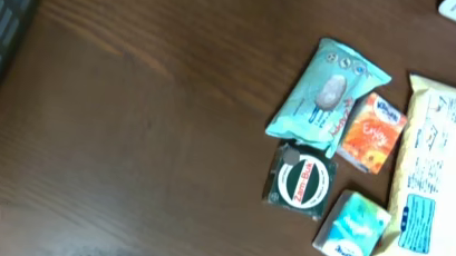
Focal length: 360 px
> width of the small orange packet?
5.3 cm.
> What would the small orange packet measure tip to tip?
7.4 cm.
